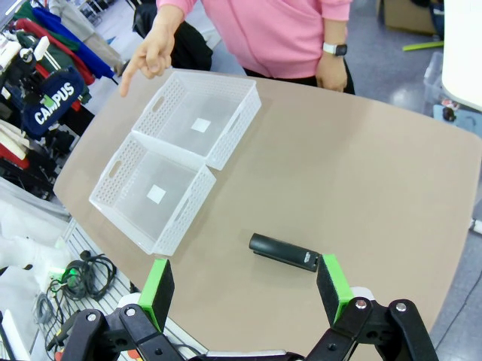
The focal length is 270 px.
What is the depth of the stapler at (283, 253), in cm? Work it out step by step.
True size ≈ 3.2 cm
Edge pixels: (281, 262), (287, 243)
Size in pixels = √((287 - 281)² + (262 - 243)²) = 20 px
Depth = focal length · true size / size in pixels = 270 · 3.2 / 20 = 43.2 cm
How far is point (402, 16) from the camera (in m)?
1.517
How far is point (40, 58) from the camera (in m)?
0.445
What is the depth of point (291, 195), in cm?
50.9
